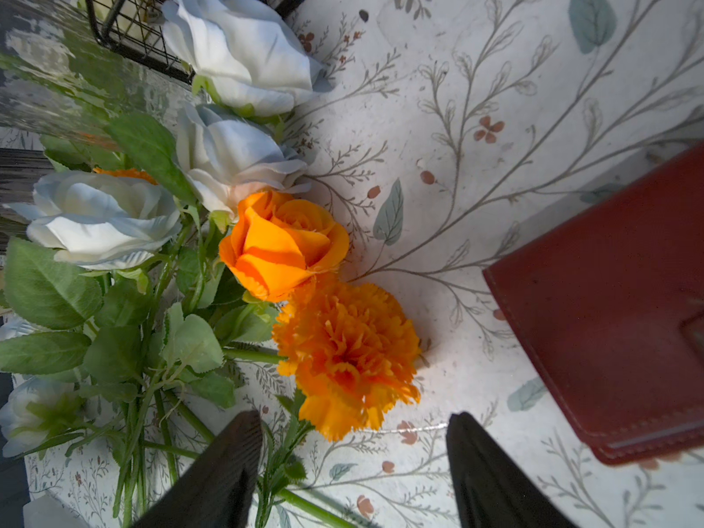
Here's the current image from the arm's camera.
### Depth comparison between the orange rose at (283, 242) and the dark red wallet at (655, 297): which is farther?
The orange rose is the farther one.

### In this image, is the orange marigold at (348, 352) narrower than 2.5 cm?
No.

